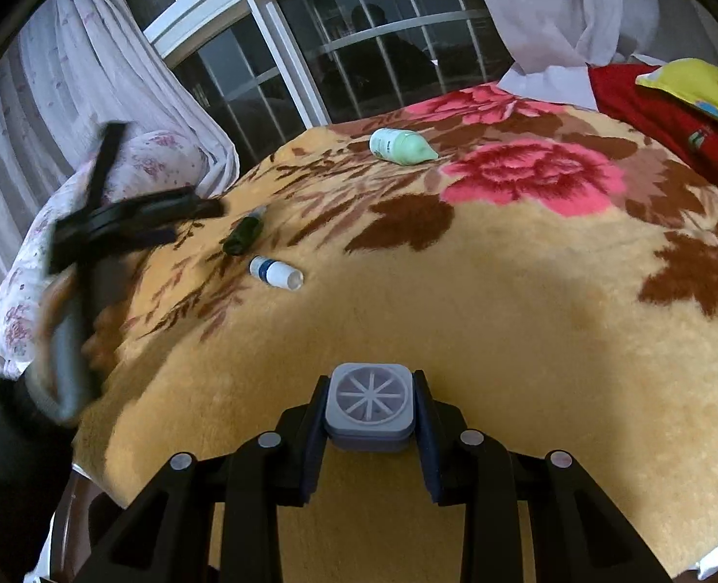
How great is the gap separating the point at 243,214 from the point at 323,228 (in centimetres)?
20.6

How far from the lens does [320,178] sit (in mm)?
421

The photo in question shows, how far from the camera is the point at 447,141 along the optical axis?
377mm

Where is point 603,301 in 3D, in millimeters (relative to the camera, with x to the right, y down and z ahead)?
(120, 3, 111)

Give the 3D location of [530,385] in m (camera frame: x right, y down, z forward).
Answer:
(0.066, 0.035, 0.098)

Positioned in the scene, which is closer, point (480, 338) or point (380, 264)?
point (480, 338)

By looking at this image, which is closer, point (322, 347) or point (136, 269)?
point (322, 347)

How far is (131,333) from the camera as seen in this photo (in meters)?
0.308

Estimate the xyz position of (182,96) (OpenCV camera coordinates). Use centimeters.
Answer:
(-41.2, -45.9, 49.6)

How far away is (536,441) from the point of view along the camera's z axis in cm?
8.1

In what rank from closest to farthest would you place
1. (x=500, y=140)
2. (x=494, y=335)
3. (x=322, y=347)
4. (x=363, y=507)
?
1. (x=363, y=507)
2. (x=494, y=335)
3. (x=322, y=347)
4. (x=500, y=140)

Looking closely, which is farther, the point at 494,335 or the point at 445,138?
the point at 445,138

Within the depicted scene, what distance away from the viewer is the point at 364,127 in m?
0.552

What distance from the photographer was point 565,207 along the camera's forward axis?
0.204m

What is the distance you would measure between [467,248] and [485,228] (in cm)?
2.8

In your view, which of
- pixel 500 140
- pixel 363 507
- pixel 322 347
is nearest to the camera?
pixel 363 507

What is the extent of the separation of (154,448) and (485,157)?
1.340ft

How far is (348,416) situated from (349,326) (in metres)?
0.086

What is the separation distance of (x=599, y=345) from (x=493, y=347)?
49mm

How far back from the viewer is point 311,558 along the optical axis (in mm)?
78

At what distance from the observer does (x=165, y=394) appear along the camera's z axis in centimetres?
17.1

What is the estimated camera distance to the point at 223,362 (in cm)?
18.0

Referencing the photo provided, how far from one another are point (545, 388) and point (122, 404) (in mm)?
305
